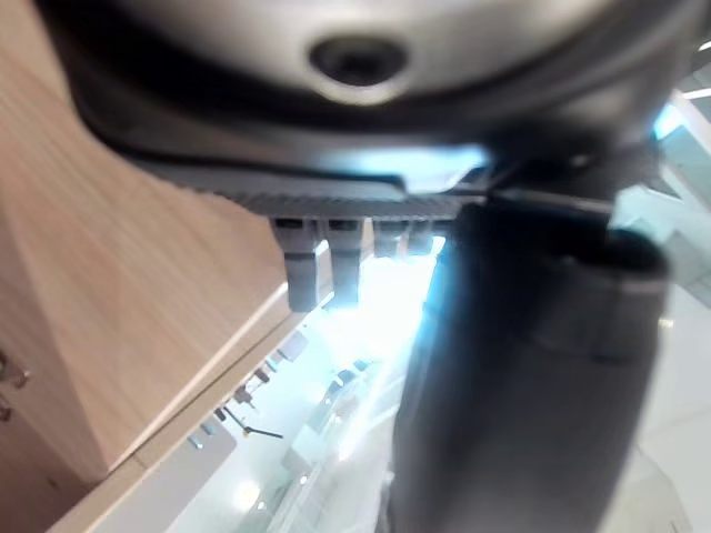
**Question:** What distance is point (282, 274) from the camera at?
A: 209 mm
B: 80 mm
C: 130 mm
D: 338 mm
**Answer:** C

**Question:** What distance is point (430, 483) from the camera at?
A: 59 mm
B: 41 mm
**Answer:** A

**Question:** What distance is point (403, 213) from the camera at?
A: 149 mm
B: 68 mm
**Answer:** B

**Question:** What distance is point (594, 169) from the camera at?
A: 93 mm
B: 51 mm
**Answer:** B

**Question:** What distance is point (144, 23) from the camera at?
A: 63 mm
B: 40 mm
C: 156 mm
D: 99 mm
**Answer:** B

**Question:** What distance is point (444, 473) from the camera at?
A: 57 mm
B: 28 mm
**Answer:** A

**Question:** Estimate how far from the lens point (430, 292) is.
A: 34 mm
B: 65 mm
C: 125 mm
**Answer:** B

